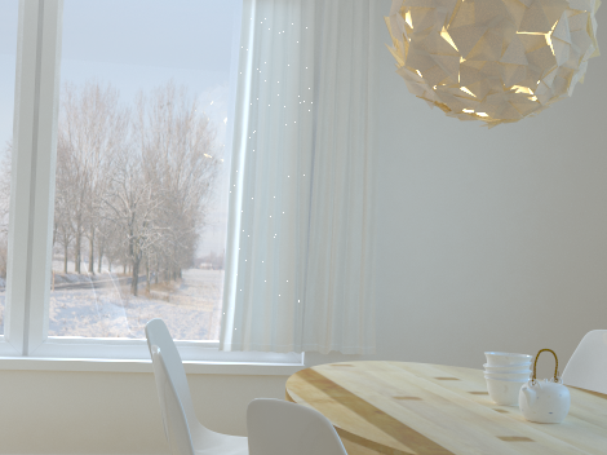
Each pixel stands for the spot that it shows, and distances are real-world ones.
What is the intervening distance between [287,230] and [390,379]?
1.69m

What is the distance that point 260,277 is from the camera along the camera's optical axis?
5.56 metres

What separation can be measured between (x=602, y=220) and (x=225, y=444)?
2.87 m

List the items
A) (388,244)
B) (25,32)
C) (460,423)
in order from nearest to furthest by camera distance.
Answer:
1. (460,423)
2. (25,32)
3. (388,244)

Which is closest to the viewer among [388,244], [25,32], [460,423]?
[460,423]

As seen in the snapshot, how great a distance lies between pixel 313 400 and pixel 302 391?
0.18 meters

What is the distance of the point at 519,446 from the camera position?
114 inches

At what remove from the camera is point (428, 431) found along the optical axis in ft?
10.0

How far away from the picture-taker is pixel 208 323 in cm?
571

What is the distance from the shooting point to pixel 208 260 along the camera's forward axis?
18.7 feet

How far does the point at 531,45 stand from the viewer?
323 centimetres

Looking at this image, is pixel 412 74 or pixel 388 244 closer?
pixel 412 74

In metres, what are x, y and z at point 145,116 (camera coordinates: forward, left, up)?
(5.62, 0.78, 0.54)

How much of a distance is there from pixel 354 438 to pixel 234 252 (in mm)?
2699

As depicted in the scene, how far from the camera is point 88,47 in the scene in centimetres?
555

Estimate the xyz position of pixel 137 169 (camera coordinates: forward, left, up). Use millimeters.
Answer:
(5614, 815, 281)

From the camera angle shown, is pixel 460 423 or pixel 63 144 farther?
pixel 63 144

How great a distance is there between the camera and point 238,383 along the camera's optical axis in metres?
5.66

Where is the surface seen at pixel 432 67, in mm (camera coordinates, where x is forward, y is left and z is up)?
(3338, -374, 463)

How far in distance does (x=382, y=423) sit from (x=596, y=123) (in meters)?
3.40

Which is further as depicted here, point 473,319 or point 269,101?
point 473,319

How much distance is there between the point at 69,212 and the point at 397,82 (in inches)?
69.5
